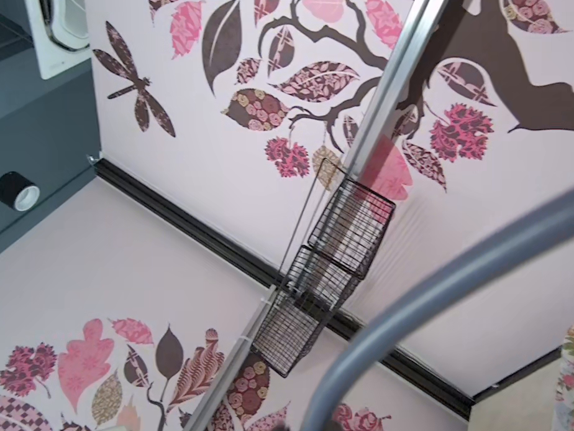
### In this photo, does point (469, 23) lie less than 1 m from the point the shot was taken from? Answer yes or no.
Yes

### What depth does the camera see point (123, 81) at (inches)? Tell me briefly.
In this image, the depth of point (123, 81) is roughly 32.7 in.

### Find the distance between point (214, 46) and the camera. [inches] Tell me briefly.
The distance between the lens and point (214, 46) is 26.5 in.

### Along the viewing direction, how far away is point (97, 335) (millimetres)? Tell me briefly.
In this image, the depth of point (97, 335) is roughly 827 mm.

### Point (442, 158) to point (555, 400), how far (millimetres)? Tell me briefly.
The 3D distance between point (442, 158) and point (555, 400) comes to 366 mm.

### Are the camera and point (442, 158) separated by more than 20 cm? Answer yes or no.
Yes

